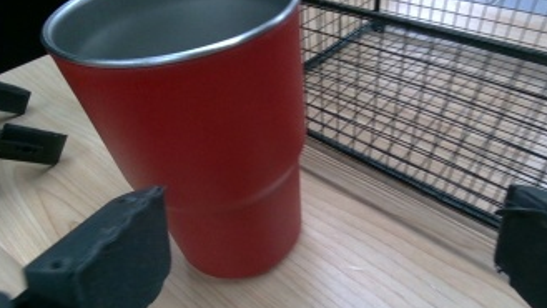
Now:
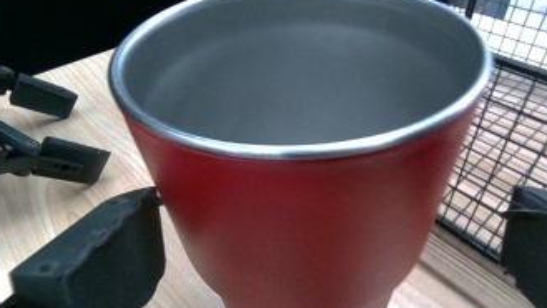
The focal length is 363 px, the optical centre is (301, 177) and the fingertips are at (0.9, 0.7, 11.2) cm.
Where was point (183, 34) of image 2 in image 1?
[97, 12]
